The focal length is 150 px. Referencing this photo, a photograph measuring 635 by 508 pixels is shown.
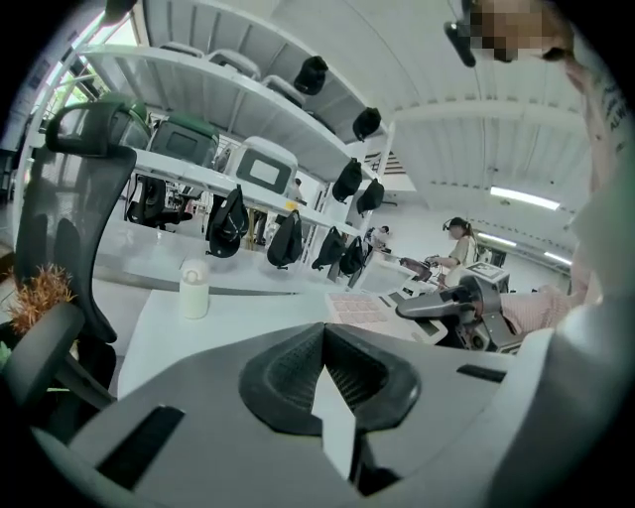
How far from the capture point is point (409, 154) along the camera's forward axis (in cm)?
219.8

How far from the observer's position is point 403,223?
13.818 feet

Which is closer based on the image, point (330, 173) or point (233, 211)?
point (233, 211)

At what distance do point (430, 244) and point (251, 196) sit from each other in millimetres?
4607

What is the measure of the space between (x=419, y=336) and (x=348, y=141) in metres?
1.62

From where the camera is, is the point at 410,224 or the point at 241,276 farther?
the point at 410,224

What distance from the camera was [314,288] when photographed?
0.88m

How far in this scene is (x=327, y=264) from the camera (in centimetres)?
83.4

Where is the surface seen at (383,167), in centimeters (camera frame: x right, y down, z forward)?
(47.7, -65.2, 100.8)

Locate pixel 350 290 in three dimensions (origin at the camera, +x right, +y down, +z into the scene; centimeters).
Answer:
(25.2, 32.0, 123.3)

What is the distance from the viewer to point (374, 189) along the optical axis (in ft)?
2.98

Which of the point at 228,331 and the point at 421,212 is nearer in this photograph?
the point at 228,331

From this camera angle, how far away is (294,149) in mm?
928

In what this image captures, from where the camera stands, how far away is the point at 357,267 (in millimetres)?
1023

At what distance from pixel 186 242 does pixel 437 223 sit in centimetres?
509.1

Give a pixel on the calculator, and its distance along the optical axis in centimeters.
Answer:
[372,311], 20.1 centimeters

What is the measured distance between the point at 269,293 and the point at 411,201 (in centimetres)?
489.7

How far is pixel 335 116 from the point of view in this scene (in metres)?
0.93
